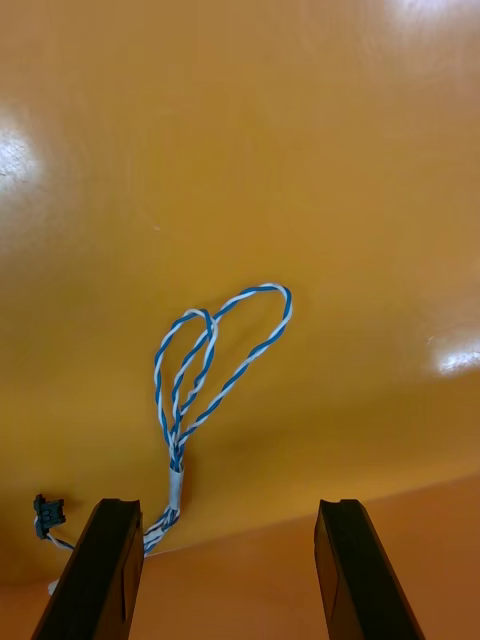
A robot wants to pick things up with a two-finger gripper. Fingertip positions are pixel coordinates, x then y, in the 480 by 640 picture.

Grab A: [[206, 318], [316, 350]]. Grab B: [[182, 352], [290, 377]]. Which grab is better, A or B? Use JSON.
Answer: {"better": "A", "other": "blocked"}

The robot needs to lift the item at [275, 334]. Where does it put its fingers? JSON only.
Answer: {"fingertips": [[192, 289], [320, 384]]}

